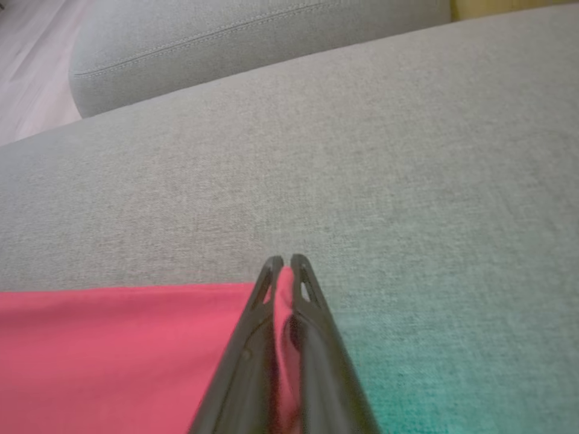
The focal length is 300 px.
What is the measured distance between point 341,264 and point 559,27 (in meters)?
0.242

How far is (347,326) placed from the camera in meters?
0.121

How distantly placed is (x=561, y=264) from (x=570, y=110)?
9.7 centimetres

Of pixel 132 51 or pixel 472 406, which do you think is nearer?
pixel 472 406

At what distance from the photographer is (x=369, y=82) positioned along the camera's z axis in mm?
209

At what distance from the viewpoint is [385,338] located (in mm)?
116

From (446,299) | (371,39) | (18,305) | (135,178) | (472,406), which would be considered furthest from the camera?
(371,39)

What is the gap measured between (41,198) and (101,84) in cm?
28.6

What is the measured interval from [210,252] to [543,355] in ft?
0.480

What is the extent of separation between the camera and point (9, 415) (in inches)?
4.78

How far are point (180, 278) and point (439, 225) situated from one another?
128 mm

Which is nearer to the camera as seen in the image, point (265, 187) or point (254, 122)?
point (265, 187)

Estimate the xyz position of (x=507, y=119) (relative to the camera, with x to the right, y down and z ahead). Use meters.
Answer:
(0.119, -0.053, 0.166)

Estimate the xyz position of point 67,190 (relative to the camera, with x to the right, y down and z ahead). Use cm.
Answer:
(-16.2, -2.0, 21.1)

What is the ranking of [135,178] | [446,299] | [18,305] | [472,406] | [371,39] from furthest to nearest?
[371,39] > [135,178] > [18,305] > [446,299] > [472,406]

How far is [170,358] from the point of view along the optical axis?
12.1 centimetres

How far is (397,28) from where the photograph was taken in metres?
0.382

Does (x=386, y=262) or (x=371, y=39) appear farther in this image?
(x=371, y=39)

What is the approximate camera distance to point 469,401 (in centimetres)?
10.1

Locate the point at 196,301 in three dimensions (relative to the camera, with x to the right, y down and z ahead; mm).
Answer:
(-45, 40, 138)

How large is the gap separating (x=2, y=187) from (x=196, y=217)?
0.672ft

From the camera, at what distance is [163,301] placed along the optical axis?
0.141 metres

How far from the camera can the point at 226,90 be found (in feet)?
0.813
